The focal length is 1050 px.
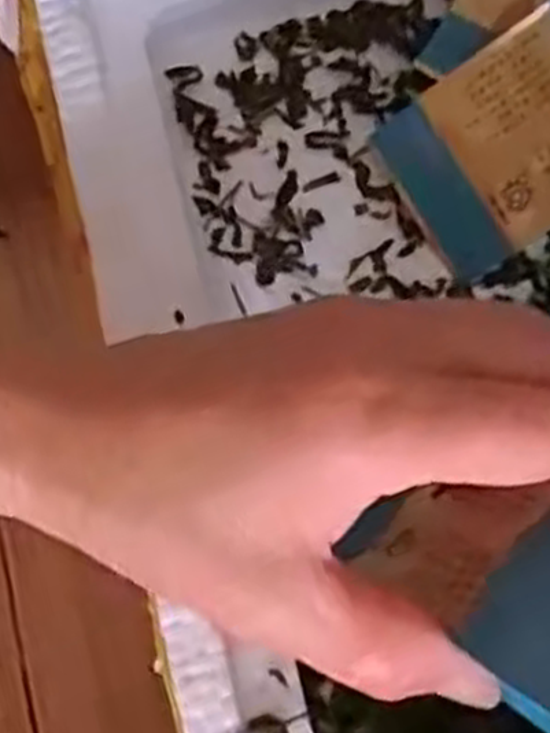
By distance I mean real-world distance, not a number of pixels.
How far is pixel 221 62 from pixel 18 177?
0.08 metres

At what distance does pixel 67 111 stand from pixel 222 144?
0.05m

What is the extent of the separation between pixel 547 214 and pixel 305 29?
0.10 meters

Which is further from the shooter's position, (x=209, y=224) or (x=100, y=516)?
(x=209, y=224)

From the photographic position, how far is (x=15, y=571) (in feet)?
0.99

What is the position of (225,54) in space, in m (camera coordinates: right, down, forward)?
(-0.016, -0.101, 0.331)

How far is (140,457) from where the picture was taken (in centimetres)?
22.2

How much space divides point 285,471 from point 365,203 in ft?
0.45

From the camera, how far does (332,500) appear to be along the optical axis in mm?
215

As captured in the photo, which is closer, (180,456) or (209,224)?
(180,456)

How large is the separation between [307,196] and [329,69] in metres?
0.05

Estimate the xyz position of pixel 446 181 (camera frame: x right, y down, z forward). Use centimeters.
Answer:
(5.3, -5.7, 32.3)

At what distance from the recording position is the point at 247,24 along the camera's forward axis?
330mm

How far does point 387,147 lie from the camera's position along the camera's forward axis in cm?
32.5

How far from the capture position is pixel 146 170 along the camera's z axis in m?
0.31

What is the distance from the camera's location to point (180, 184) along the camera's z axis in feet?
1.05

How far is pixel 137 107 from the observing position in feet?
1.03

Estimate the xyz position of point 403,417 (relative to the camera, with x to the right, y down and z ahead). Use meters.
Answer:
(0.025, 0.010, 0.208)

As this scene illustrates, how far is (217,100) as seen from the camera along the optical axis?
33.1 centimetres

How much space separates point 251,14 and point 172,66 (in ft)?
0.10
